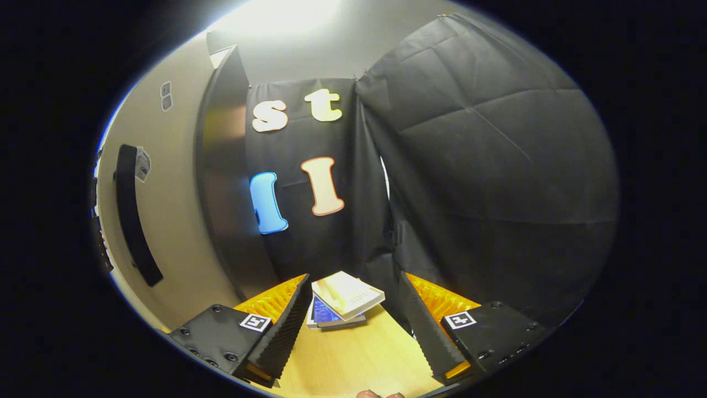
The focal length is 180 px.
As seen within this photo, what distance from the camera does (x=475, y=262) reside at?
1.510 ft

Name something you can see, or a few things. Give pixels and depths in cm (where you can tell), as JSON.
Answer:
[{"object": "black cloth wall", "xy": [486, 193], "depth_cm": 38.9}, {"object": "dark grey cabinet panel", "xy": [221, 177]}, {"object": "wooden table", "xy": [353, 362]}, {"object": "beige door", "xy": [171, 221]}, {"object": "black handle", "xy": [135, 221]}]

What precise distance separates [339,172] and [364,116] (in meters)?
0.42

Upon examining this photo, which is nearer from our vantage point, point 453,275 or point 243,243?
point 243,243

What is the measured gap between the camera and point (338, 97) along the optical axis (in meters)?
0.89

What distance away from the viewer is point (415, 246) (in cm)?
79.9

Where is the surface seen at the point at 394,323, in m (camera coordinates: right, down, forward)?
(0.126, 0.437, 0.431)

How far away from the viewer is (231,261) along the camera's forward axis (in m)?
0.29

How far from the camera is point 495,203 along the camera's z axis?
1.199 feet

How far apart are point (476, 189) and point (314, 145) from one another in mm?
737

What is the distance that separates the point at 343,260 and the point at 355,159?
60.5 centimetres

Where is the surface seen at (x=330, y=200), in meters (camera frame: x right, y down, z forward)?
(-0.120, -0.011, 0.846)

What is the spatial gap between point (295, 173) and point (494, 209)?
79.4 centimetres

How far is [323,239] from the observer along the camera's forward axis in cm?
82.0

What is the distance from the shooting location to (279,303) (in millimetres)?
90

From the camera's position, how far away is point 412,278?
0.407 ft

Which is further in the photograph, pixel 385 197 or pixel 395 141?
pixel 385 197

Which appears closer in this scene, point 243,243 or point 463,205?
point 243,243
